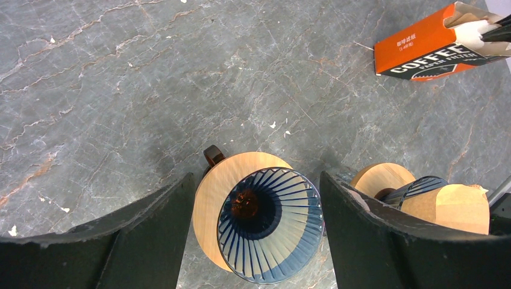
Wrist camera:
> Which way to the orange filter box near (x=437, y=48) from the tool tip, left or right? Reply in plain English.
Should be right.
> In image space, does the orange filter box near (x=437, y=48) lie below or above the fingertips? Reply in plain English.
The orange filter box near (x=437, y=48) appears above the fingertips in the photo.
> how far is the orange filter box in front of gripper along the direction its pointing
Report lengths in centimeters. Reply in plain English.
Roughly 24.2 centimeters ahead of the tips.
